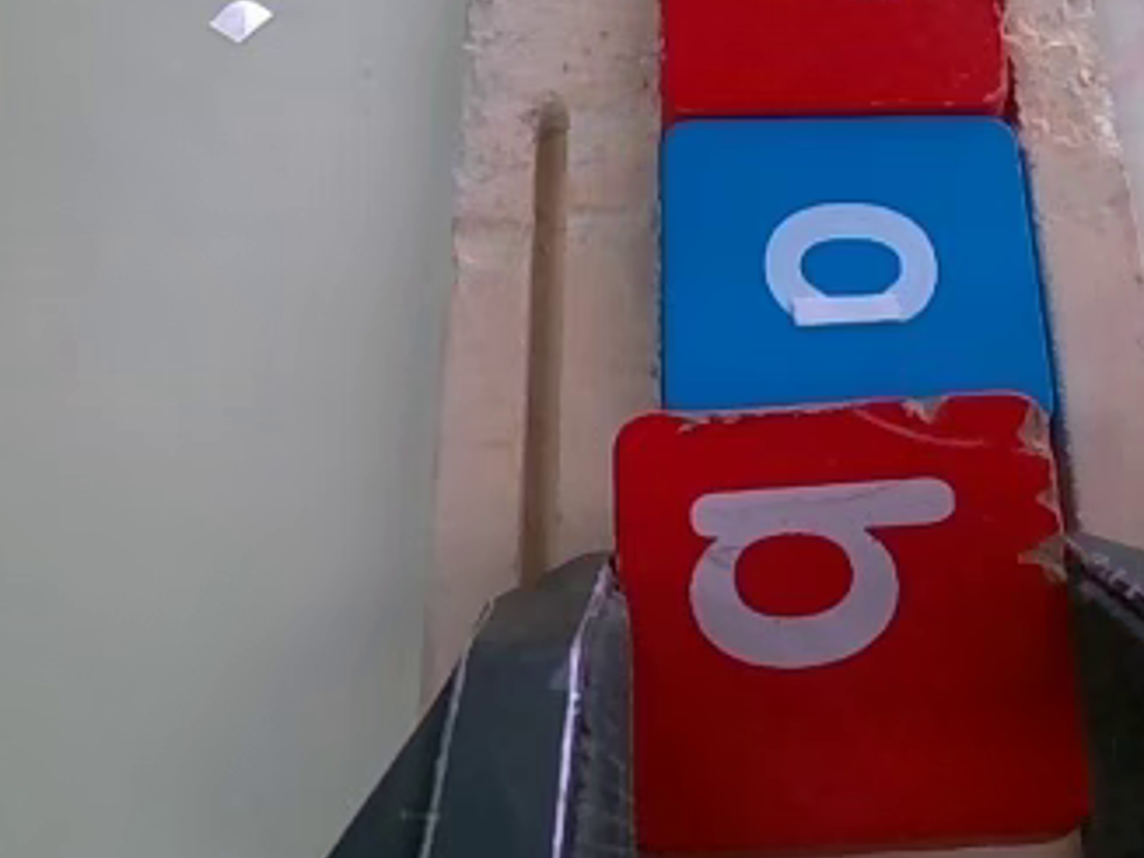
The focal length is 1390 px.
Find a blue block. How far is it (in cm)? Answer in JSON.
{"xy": [827, 211], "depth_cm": 12.0}
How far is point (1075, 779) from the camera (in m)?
0.090
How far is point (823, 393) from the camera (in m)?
0.113
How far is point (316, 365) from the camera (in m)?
0.125
